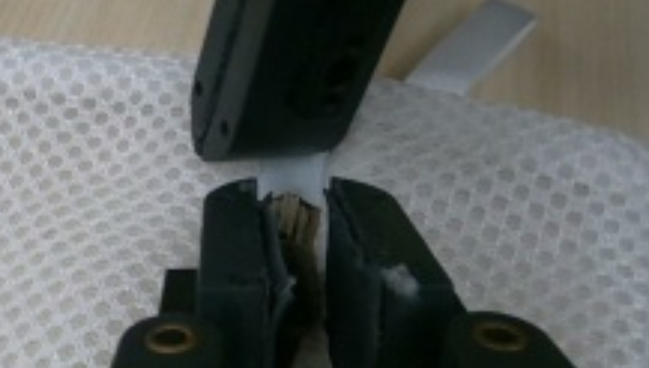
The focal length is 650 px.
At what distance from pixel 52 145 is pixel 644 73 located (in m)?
0.122

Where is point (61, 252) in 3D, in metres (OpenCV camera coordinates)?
(-0.046, 0.012, 0.108)

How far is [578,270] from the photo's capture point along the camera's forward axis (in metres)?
0.112

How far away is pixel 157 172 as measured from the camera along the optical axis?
0.116m

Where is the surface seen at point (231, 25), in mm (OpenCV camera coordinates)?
(-14, -24, 98)

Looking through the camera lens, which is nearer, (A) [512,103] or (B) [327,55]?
(B) [327,55]

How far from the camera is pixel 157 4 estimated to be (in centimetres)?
14.1

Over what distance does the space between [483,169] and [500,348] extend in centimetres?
5.6

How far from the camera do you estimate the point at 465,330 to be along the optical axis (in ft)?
0.227

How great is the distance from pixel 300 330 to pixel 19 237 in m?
0.054

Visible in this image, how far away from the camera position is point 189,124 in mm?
120

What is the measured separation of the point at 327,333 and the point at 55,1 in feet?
0.323

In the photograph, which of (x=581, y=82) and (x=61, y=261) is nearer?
(x=61, y=261)

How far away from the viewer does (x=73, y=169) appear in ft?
0.381

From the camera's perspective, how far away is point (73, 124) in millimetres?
121

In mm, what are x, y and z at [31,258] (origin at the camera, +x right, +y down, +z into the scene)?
(-51, 13, 108)

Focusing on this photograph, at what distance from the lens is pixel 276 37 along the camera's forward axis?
0.094 meters

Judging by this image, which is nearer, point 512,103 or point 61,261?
point 61,261

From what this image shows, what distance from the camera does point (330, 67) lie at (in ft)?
0.335
